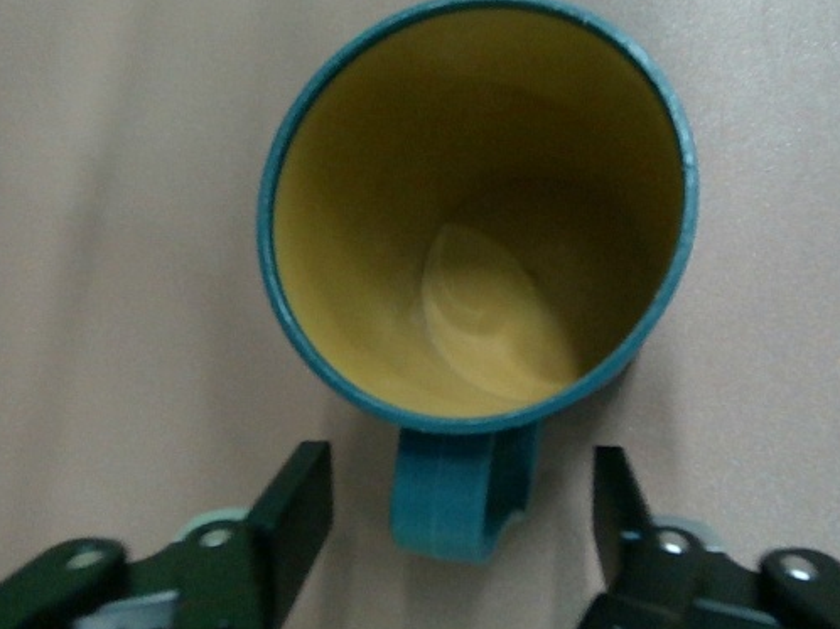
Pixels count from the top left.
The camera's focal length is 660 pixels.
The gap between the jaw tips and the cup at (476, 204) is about 9 cm.
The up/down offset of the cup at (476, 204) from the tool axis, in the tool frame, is 7 cm up.
